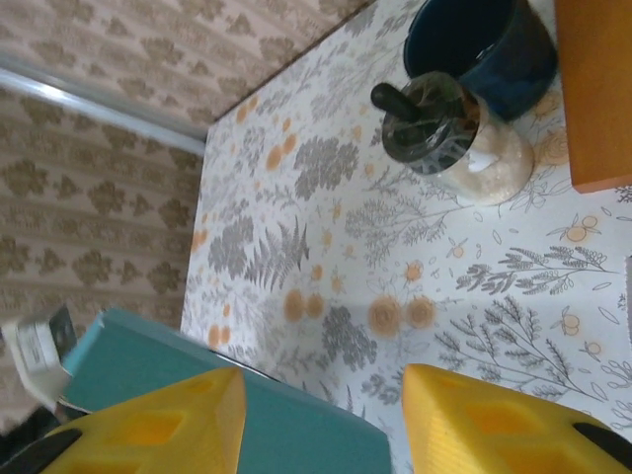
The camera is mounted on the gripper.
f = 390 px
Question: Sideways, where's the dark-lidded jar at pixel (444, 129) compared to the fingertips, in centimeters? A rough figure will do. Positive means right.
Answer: 8

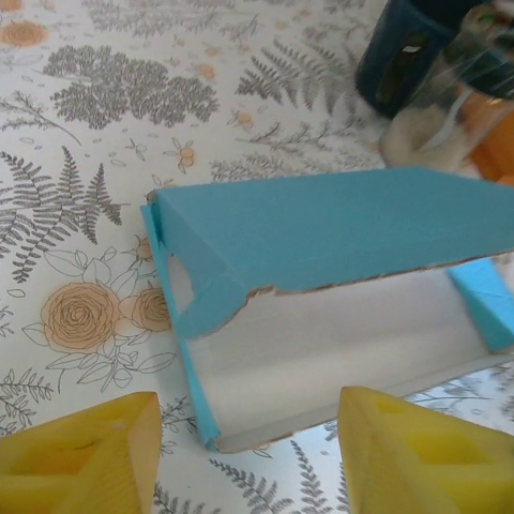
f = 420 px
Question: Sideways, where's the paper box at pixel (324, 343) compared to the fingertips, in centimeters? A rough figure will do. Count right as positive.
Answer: 5

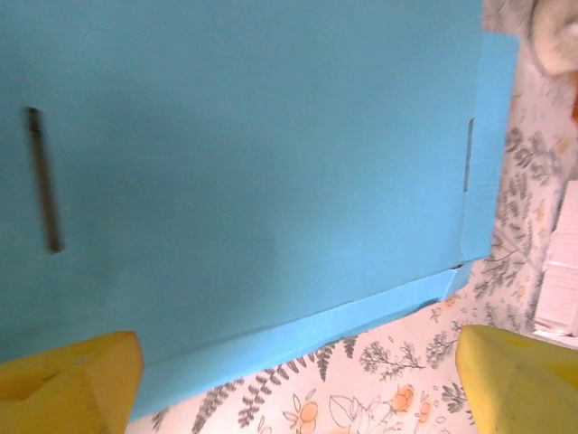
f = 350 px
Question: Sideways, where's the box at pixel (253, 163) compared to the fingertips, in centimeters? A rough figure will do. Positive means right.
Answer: -2

